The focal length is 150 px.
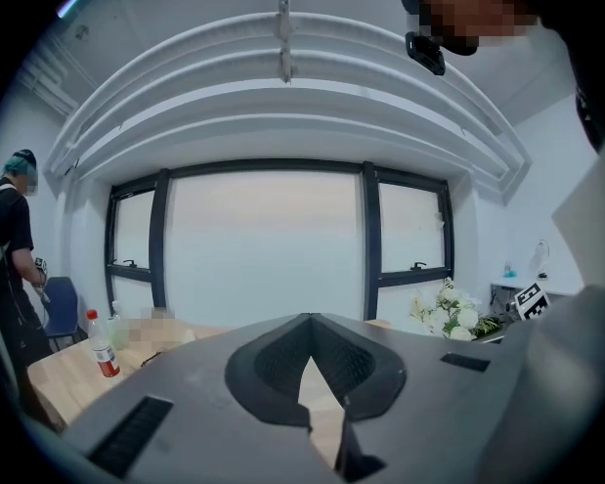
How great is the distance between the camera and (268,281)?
98.2 cm

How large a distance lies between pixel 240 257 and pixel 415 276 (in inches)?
53.91

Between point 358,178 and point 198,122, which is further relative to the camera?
point 358,178

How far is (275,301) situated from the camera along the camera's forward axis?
977mm

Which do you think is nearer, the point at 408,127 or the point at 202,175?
the point at 408,127

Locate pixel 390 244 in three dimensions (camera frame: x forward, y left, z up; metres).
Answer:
(1.034, -0.675, -0.022)

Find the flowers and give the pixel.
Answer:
(450,313)

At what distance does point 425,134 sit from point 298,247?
131.2cm

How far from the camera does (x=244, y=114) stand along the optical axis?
70.4cm

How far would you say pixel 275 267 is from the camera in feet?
3.250

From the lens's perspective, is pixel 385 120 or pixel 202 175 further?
pixel 202 175

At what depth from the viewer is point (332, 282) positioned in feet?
3.311

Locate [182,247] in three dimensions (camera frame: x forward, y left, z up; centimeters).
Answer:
(95.4, 91.6, -4.4)

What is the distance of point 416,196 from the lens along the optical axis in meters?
1.075

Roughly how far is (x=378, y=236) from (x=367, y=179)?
42.9 centimetres

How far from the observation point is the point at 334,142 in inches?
31.08

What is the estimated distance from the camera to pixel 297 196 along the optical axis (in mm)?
1028

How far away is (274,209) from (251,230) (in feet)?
0.693

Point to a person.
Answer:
[12,245]
